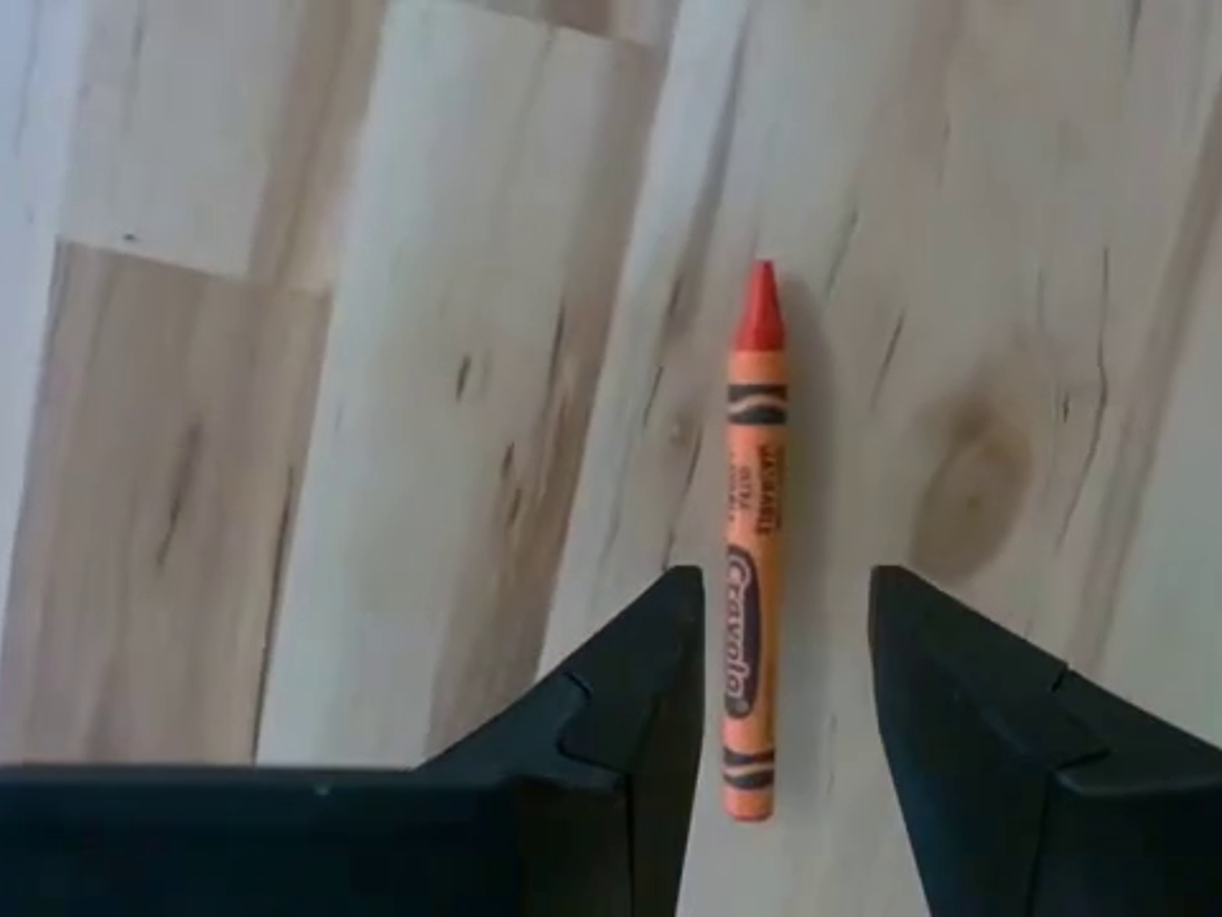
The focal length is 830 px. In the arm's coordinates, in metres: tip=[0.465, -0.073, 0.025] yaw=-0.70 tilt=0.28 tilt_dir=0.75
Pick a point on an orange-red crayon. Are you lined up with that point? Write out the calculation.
Orange-red crayon: at (754, 510)
Spot straight below the gripper: (778, 574)
Gap right in the image ~ -0.003 m
Gap up in the image ~ 0.010 m
Image right, in the arm's axes = (cos(yaw), sin(yaw)) = (cos(-0.70), sin(-0.70)) = (0.765, -0.644)
Image up, in the arm's axes = (-sin(yaw), cos(yaw)) = (0.644, 0.765)
Move = gap right * image right + gap up * image up = -0.003 * (0.765, -0.644) + 0.010 * (0.644, 0.765) = (0.004, 0.010) m
Goal = tip + move = (0.465, -0.073) + (0.004, 0.010) = (0.469, -0.063) m
Length of the move = sqrt(0.004**2 + 0.010**2) = 0.011 m
Lined up (within 0.02 m)? 0.011 < 0.02, so yes
